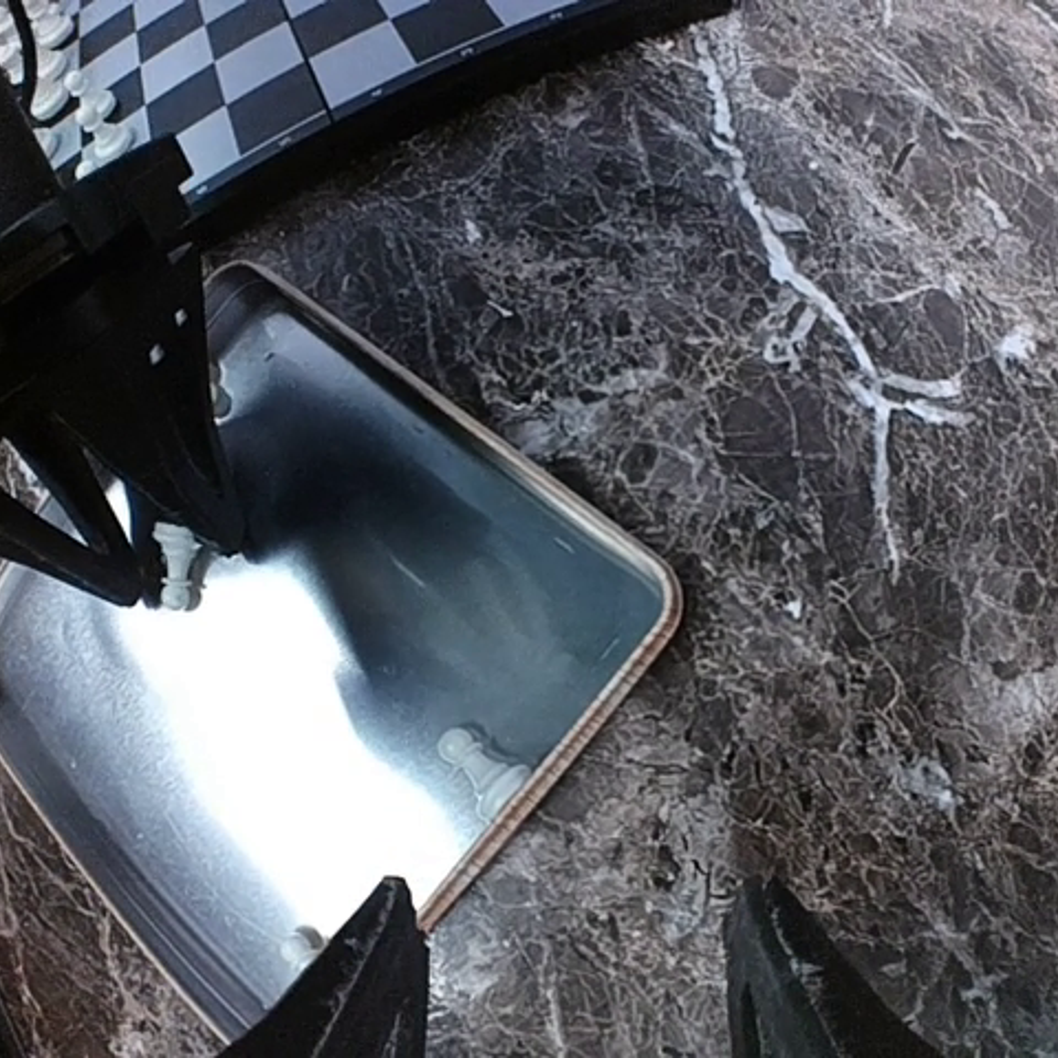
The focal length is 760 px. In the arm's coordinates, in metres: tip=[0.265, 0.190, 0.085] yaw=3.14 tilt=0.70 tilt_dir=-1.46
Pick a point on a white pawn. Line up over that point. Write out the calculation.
White pawn: at (494, 781)
Spot straight below the gripper: (610, 832)
Error right in the image ≈ -0.027 m
Error up in the image ≈ 0.013 m
Image right, in the arm's axes = (cos(yaw), sin(yaw)) = (cos(3.14), sin(3.14)) = (-1.000, 0.002)
Image up, in the arm's axes = (-sin(yaw), cos(yaw)) = (-0.002, -1.000)
Move = error right × image right + error up × image up = -0.027 × (-1.000, 0.002) + 0.013 × (-0.002, -1.000) = (0.027, -0.013) m
New position = tip + move = (0.265, 0.190) + (0.027, -0.013) = (0.292, 0.177) m
Distance to move = √(0.027² + (-0.013)²) = 0.030 m
Lined up to begin with (within 0.02 m)? 0.030 ≥ 0.02, so no
